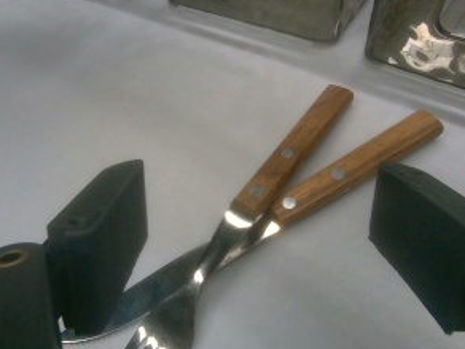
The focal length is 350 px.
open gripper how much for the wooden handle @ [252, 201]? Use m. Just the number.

0.014

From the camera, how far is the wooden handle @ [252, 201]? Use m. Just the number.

0.149

